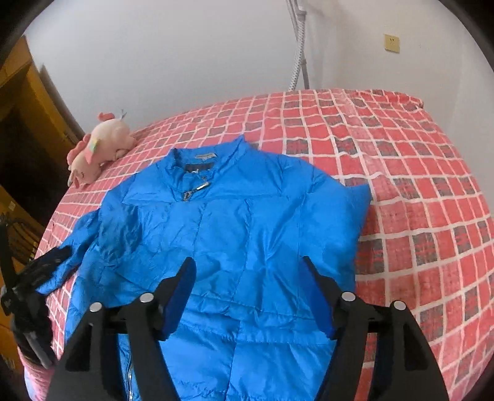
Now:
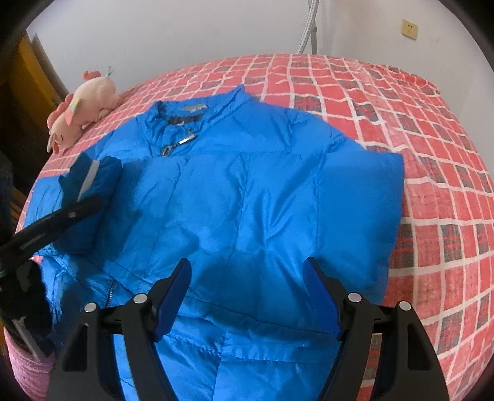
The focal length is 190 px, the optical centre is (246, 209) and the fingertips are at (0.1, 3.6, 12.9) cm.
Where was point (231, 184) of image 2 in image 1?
[240, 224]
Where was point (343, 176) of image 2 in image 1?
[318, 211]
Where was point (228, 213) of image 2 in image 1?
[239, 244]
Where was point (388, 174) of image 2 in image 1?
[353, 205]
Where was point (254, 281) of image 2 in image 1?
[258, 288]
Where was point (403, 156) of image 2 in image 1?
[376, 184]
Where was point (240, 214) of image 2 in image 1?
[248, 244]
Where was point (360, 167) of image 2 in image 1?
[331, 202]
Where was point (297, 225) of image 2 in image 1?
[286, 249]
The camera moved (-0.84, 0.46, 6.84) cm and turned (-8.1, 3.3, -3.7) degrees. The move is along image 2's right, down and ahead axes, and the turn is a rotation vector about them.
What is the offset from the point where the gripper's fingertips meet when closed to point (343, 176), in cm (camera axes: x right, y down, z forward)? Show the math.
In image 1: (318, 211)
Lens distortion: too large to triangulate
Estimated depth: about 13.8 cm
Right of the camera: about 7.8 cm
Down from the camera: about -2.7 cm
From the fingertips = (right, down, depth) - fingertips = (7.8, -2.7, 13.8) - (0.1, 3.6, 12.9) = (7.7, -6.3, 0.9) cm
If I closed now, would that point be between the fingertips? no
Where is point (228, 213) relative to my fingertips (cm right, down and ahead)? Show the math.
In image 1: (239, 244)
Lens distortion: small
Corrected for the turn = (239, 244) rotated by (8.1, -3.3, 3.7) degrees = (227, 216)
Shift in y = 216 - 213 = 3 px, too small to triangulate
Estimated depth: about 15.6 cm
Right of the camera = (x - centre x) * depth / focal length = (228 - 246) * 15.6 / 190 = -1.5 cm
Down from the camera = (y - centre y) * depth / focal length = (213 - 209) * 15.6 / 190 = 0.3 cm
From the fingertips = (right, down, depth) - fingertips = (-1.5, 0.3, 15.6) - (0.1, 3.6, 12.9) = (-1.6, -3.3, 2.7) cm
If I closed now, would that point be between the fingertips? no
